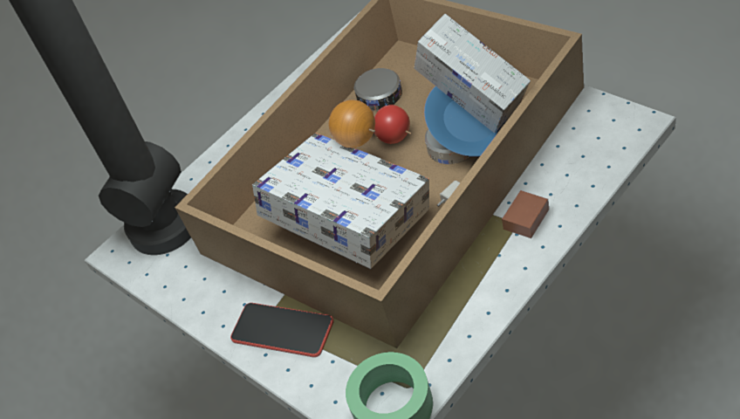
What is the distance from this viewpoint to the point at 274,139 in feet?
5.27

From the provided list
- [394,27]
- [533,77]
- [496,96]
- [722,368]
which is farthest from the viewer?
[722,368]

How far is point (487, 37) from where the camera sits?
1.67 m

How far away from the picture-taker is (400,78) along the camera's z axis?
1750 millimetres

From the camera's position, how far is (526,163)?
1.54 meters

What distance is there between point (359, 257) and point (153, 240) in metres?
0.38

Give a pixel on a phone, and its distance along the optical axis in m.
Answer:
[282,329], 1.419 m

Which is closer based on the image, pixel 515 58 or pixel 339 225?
pixel 339 225

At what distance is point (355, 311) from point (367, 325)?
0.03 m

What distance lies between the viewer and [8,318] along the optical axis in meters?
2.44

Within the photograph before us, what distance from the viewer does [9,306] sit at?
246.5 cm

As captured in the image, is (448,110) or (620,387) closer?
(448,110)

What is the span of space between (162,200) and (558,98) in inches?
26.44

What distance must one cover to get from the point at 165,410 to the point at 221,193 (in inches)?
32.25

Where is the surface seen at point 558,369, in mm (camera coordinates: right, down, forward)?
(407, 345, 2019)

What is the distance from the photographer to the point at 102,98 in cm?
136.2

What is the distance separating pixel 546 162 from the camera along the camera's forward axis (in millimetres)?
1543

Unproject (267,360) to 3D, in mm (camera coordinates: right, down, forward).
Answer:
(-153, 224, 1398)
